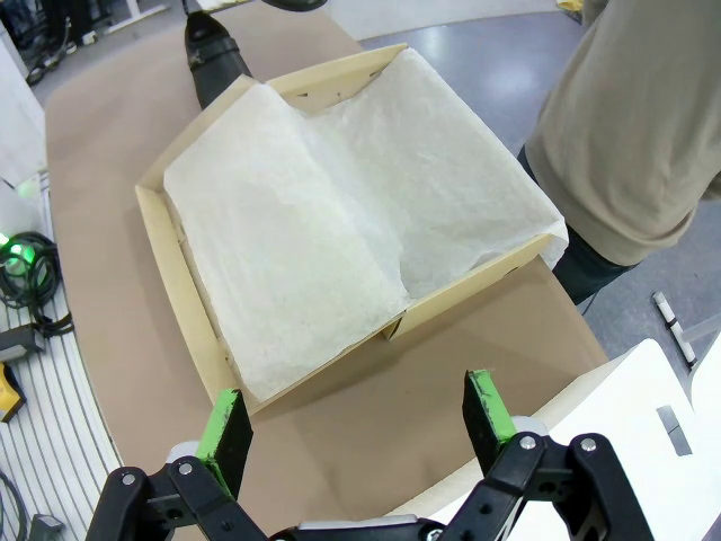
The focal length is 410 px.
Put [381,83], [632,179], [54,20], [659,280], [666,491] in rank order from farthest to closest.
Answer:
[54,20] > [659,280] > [381,83] > [632,179] > [666,491]

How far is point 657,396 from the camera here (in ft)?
0.983

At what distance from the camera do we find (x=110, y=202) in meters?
0.601

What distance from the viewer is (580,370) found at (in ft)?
1.426

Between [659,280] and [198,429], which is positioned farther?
[659,280]

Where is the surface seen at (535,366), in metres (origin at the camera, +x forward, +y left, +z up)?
(0.444, -0.213, -0.098)

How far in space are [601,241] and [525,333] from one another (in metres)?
0.186

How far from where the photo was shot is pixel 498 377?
1.459 feet

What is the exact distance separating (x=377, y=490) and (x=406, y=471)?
37mm

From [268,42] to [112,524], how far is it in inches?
33.70

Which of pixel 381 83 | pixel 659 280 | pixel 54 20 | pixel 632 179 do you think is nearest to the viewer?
pixel 632 179

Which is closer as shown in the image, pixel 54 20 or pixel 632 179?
pixel 632 179

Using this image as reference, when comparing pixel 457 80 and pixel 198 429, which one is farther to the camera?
pixel 457 80

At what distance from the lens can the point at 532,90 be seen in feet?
5.860

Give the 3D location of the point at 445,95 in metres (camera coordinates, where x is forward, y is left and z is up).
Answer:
(0.499, -0.121, 0.250)

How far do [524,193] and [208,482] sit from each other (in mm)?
449

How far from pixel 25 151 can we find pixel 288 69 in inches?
48.80

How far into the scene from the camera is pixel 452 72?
6.159ft

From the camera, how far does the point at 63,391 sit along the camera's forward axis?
0.614 metres

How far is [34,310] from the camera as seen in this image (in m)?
0.706

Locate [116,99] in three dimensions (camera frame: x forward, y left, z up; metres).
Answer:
(0.721, 0.511, 0.395)

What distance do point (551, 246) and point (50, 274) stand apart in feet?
3.194

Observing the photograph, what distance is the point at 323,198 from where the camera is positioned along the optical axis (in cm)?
43.2
